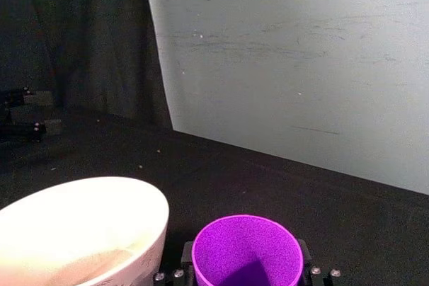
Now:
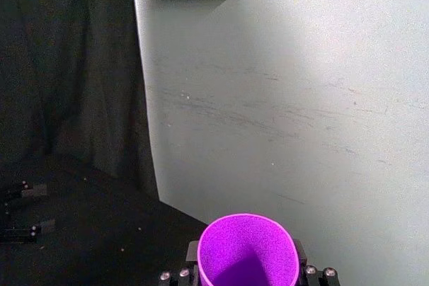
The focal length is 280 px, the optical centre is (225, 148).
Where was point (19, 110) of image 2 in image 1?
[25, 58]
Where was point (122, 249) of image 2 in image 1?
[141, 166]
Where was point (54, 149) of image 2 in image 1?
[66, 103]
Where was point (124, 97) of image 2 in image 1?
[133, 43]
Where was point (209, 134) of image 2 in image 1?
[226, 73]
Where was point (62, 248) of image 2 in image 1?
[73, 170]
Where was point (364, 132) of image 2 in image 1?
[409, 32]
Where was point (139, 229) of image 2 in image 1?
[158, 151]
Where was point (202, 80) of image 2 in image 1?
[214, 12]
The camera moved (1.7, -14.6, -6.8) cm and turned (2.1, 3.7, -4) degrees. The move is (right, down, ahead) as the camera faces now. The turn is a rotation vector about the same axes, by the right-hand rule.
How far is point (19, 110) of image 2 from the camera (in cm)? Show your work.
Match in image 1: (25, 58)
Lens distortion: small
Corrected for the turn = (25, 58) rotated by (-2.1, -3.7, 4) degrees = (6, 50)
Disparity in y = 50 - 110 = -60 px
Pixels from centre = 50 - 148 = -98 px
Depth = (focal length × move down - pixels from centre × move ahead) / disparity = (280 × (-14.6) - (-98) × (-6.8)) / (-60) = (-4088 - 666.4) / (-60) = -4754.4 / (-60) = 79.2 cm
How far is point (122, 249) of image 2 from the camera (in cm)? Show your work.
Match in image 1: (141, 166)
Lens distortion: small
Corrected for the turn = (141, 166) rotated by (-2.1, -3.7, 4) degrees = (119, 170)
Disparity in y = 170 - 249 = -79 px
Pixels from centre = 170 - 148 = 22 px
Depth = (focal length × move down - pixels from centre × move ahead) / disparity = (280 × (-14.6) - 22 × (-6.8)) / (-79) = (-4088 - (-149.6)) / (-79) = -3938.4 / (-79) = 49.9 cm
